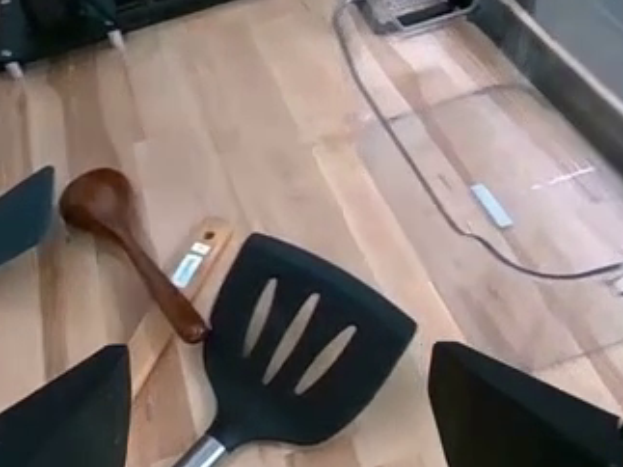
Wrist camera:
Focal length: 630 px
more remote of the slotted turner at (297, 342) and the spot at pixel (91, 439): slotted turner at (297, 342)
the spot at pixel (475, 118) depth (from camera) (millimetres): 507
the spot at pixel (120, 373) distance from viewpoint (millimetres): 92
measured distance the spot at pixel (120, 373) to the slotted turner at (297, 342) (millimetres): 290
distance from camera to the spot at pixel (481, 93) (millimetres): 527
